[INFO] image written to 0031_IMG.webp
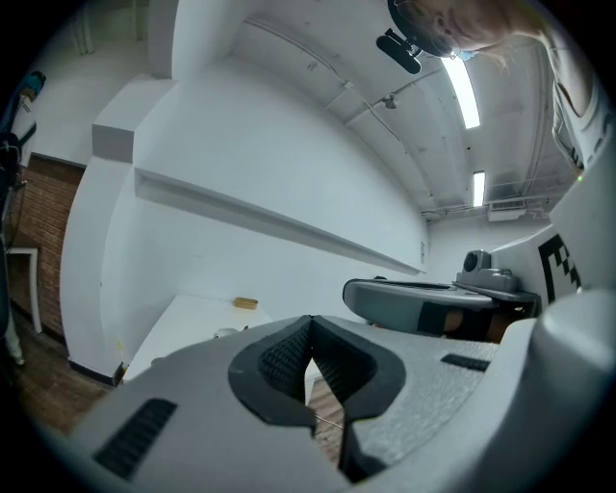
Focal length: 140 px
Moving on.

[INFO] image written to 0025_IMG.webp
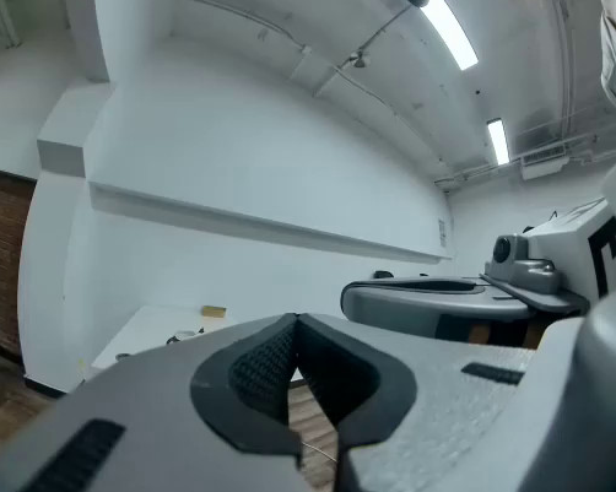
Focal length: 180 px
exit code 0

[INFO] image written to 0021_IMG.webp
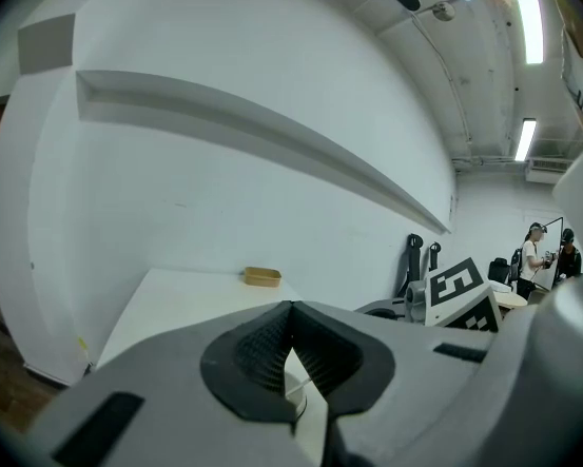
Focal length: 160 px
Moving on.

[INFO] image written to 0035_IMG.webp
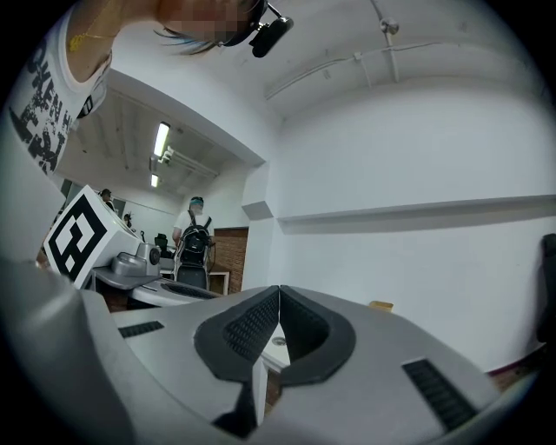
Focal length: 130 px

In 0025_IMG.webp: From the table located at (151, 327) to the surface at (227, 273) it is 2.2 ft.
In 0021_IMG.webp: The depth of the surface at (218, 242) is 2.3 ft.
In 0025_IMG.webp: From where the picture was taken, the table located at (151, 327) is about 2.4 ft away.
